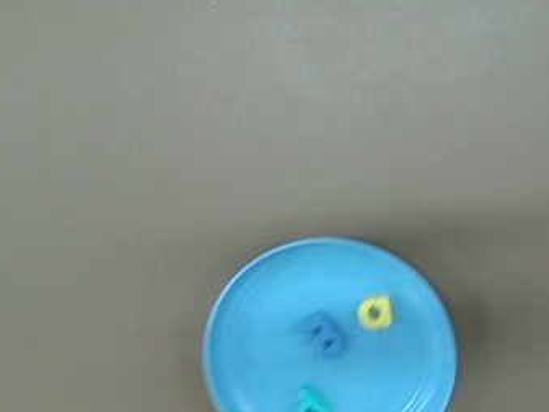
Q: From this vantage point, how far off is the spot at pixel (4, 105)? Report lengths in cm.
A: Around 53.2 cm
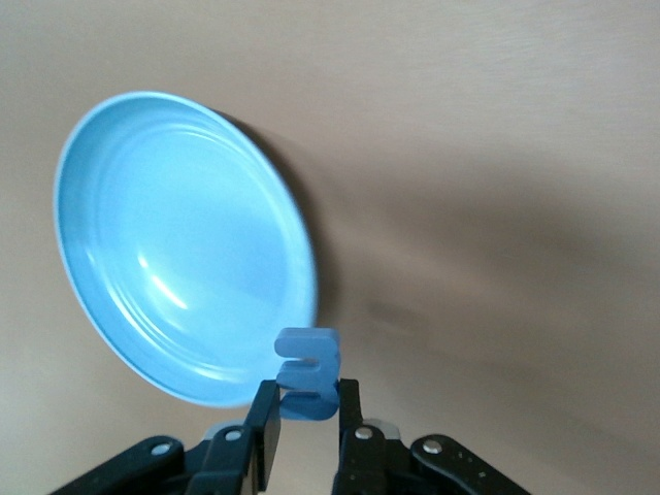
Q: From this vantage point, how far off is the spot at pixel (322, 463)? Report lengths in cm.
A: Around 28.2 cm
